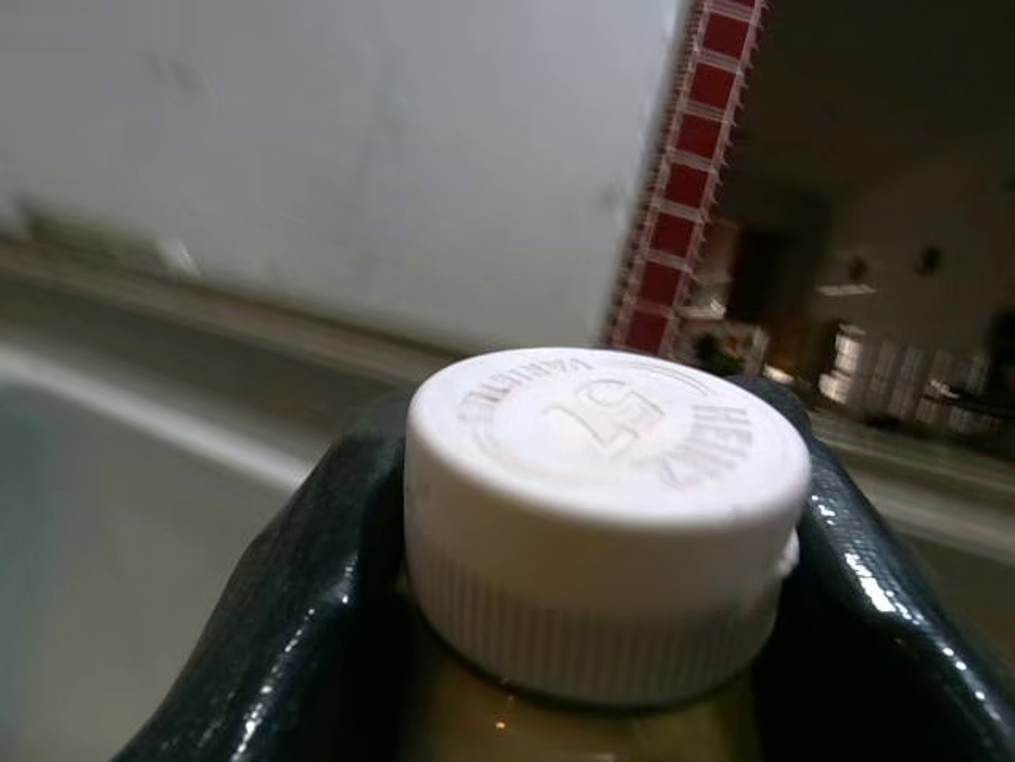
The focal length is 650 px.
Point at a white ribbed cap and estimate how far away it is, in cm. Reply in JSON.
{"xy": [608, 462], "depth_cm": 6.0}
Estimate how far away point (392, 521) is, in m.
0.065
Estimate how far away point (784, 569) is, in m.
0.061
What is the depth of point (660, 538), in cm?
5.5
